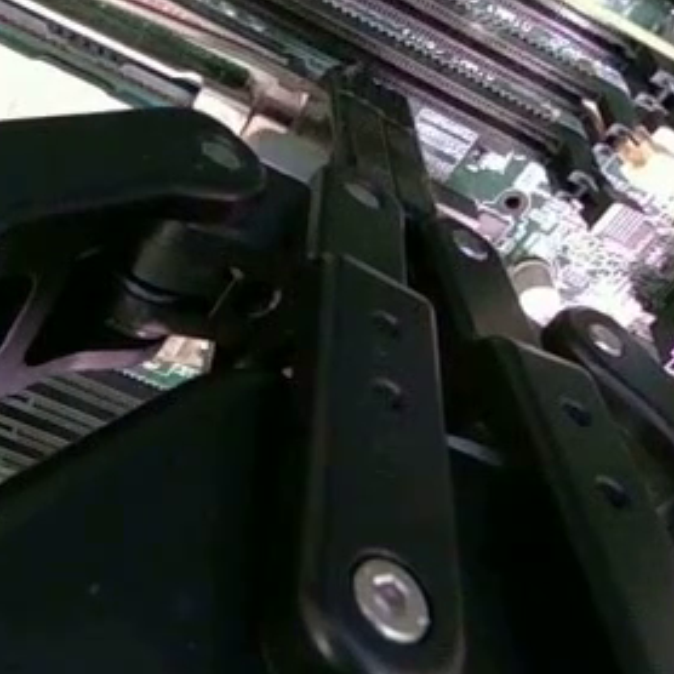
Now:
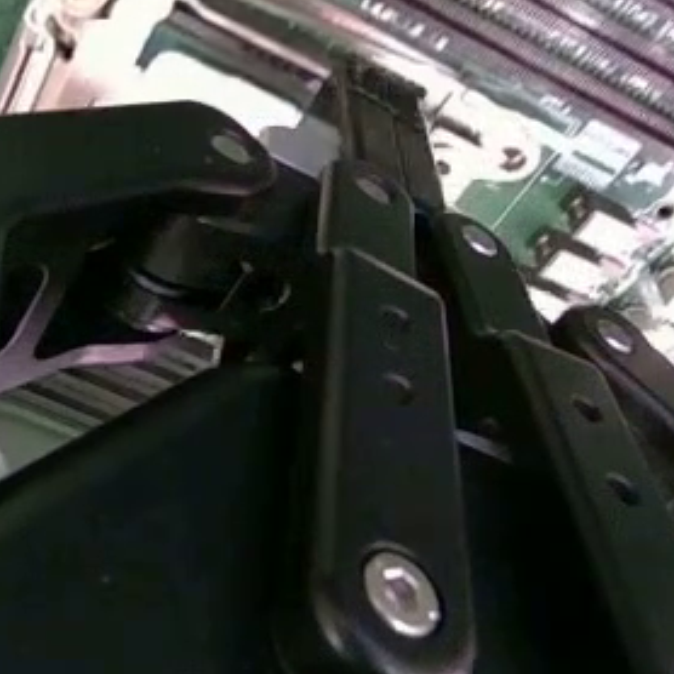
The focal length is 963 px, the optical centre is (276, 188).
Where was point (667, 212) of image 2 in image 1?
[515, 202]
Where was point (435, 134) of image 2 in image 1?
[259, 121]
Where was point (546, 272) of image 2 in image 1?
hidden
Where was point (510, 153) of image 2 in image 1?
hidden
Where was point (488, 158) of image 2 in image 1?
hidden
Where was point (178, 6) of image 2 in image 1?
out of view
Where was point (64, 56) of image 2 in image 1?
out of view
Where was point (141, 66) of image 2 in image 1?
out of view
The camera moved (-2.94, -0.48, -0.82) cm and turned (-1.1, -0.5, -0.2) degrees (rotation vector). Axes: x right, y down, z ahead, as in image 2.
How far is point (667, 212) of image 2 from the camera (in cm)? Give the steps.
Match in image 1: (515, 202)
Lens distortion: small
Without the rotation = (515, 202) rotated by (1.1, 0.5, 0.2) degrees = (524, 184)
Parallax in x = 524 - 667 = -143 px
Pixels from centre = 524 - 276 = 248 px
Depth = (focal length · move right - pixels from centre · move ahead) / parallax = (963 · (-2.94) - 248 · (-0.82)) / (-143) = (-2831.22 - (-203.36)) / (-143) = -2627.86 / (-143) = 18.4 cm
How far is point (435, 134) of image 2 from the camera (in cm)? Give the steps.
Match in image 1: (259, 121)
Lens distortion: small
Without the rotation = (259, 121) rotated by (1.1, 0.5, 0.2) degrees = (268, 102)
Parallax in x = 268 - 435 = -167 px
Pixels from centre = 268 - 276 = -8 px
Depth = (focal length · move right - pixels from centre · move ahead) / parallax = (963 · (-2.94) - (-8) · (-0.82)) / (-167) = (-2831.22 - 6.56) / (-167) = -2837.78 / (-167) = 17.0 cm
